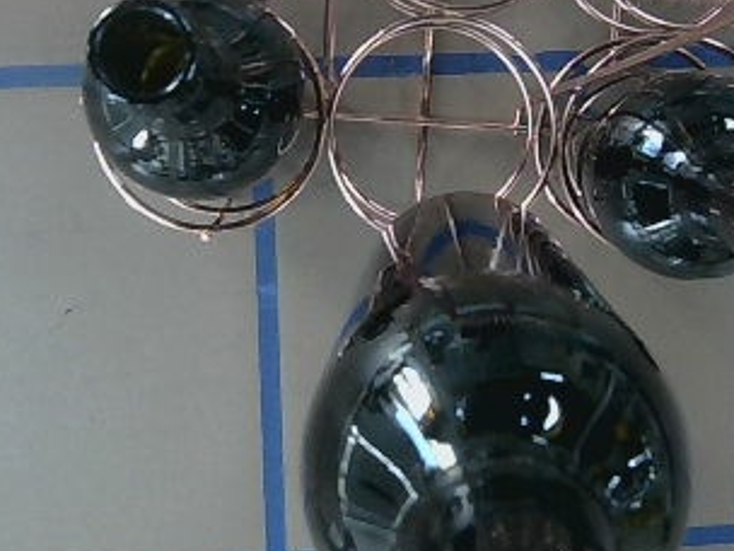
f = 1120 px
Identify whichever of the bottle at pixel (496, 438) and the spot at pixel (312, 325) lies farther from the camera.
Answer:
The spot at pixel (312, 325).
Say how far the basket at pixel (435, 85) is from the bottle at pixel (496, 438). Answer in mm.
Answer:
345 mm.
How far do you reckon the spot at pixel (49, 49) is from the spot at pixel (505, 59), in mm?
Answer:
208 mm.
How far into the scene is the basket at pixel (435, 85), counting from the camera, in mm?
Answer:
518 mm.
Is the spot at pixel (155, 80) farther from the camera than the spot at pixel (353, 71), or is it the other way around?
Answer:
The spot at pixel (353, 71).
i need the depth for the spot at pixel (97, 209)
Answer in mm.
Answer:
529 mm.
